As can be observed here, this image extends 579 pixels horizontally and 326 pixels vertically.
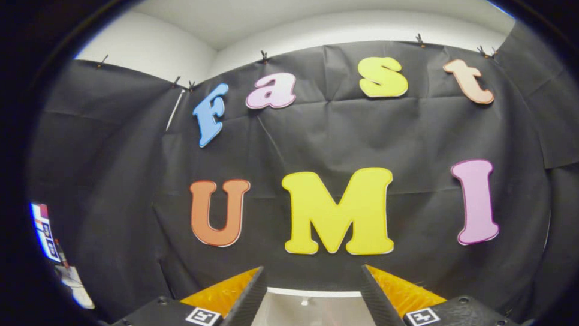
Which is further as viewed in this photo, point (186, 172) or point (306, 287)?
point (186, 172)

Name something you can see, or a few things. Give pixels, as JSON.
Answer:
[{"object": "raised lid", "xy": [313, 319]}]

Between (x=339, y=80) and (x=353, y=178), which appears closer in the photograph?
(x=353, y=178)

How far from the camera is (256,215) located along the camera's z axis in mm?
642

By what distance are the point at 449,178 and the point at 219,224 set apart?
839 millimetres

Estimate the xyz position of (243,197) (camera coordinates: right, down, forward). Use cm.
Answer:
(-17.4, 14.1, 68.1)

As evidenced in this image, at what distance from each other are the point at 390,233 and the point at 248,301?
514 mm

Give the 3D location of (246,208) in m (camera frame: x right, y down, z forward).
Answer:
(-0.159, 0.182, 0.663)

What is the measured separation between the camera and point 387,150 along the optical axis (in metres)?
0.545

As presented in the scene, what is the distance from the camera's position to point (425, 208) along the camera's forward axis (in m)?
0.440

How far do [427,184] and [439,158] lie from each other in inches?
4.20

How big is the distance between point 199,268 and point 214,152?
1.920 ft

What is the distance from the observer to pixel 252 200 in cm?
66.5

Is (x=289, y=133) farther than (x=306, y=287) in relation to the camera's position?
Yes

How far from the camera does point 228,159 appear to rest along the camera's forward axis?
75.8cm

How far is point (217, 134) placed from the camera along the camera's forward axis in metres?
0.829

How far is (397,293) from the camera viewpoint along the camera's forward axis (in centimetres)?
7.5

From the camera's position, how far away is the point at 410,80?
567mm
